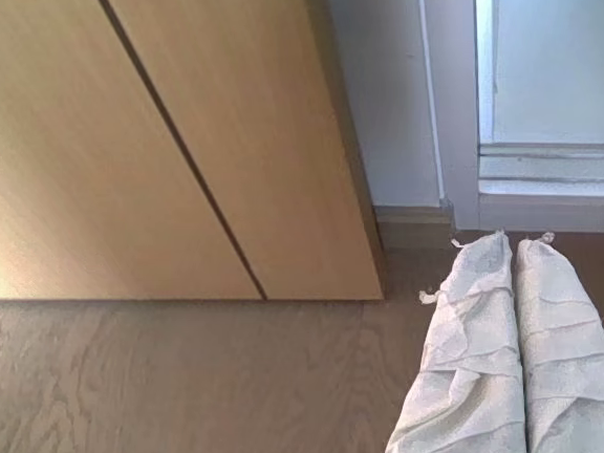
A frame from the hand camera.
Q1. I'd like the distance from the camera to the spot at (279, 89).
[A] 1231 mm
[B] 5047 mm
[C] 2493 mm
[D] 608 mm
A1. D

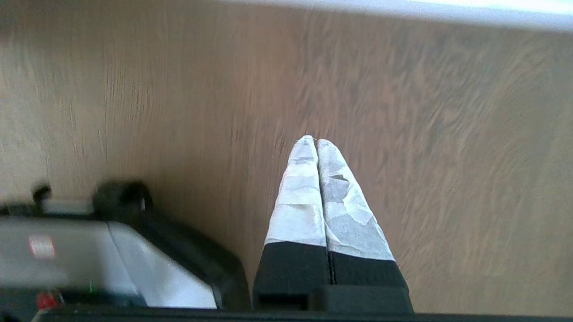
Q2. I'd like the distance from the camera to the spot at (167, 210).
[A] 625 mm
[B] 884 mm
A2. A

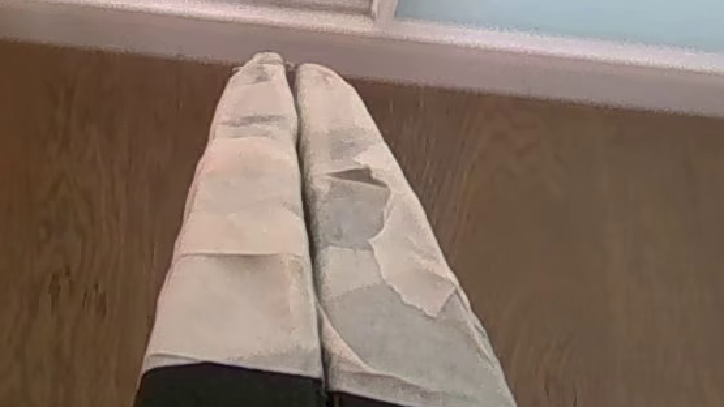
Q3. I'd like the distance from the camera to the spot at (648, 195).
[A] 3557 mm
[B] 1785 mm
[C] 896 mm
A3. C

